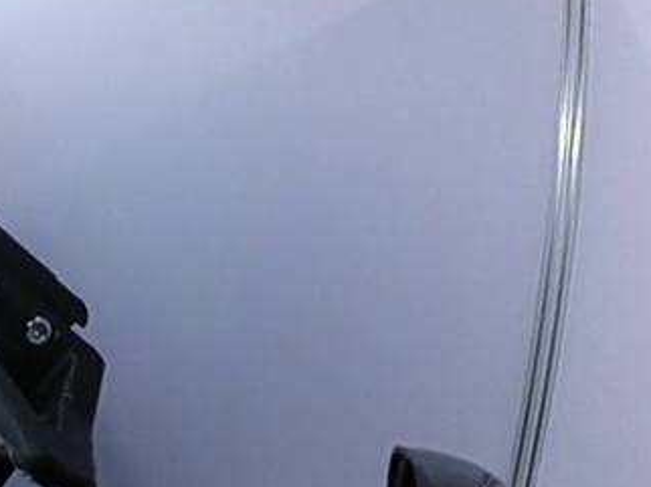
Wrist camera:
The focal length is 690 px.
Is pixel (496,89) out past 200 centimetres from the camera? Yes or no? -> no
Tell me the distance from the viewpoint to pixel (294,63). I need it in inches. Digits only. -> 30.7
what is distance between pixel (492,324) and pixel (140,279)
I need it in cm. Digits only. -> 46.8
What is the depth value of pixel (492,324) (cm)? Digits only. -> 90.7
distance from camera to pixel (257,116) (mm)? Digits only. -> 767
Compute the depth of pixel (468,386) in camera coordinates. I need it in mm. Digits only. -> 899
